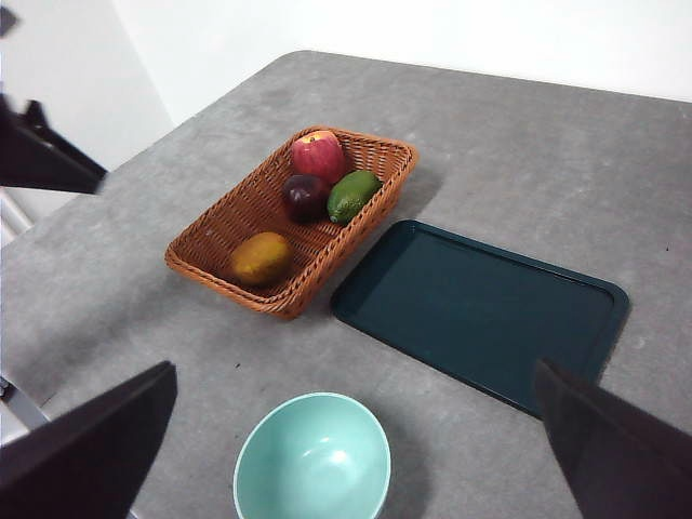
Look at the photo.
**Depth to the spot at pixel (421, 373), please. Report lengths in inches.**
Estimated at 18.2 in.

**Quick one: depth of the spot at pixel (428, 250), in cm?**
Looks like 56.5 cm.

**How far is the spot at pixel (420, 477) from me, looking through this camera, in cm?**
It's 40.1 cm away.

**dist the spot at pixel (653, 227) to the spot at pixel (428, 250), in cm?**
Straight line: 24.0 cm.

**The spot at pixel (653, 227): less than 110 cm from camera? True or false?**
True

